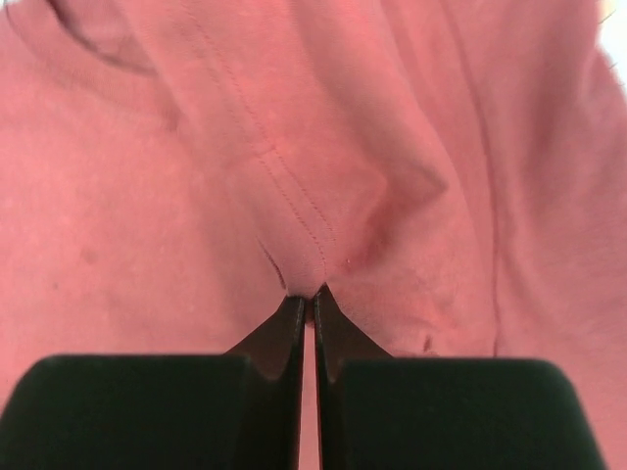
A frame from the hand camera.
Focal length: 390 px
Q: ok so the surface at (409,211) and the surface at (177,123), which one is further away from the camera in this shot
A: It's the surface at (177,123).
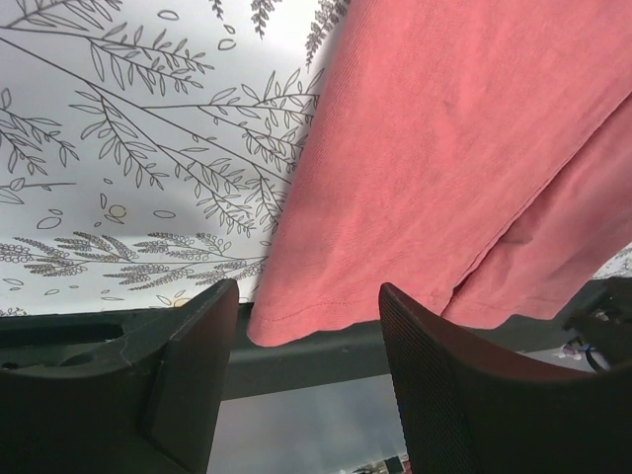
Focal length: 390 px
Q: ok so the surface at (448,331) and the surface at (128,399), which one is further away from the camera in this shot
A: It's the surface at (448,331).
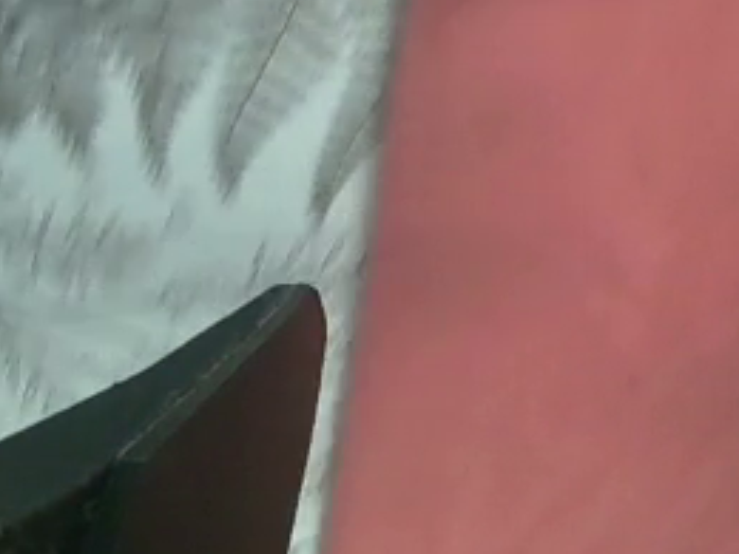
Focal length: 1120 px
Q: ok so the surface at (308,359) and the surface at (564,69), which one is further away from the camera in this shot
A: It's the surface at (564,69).
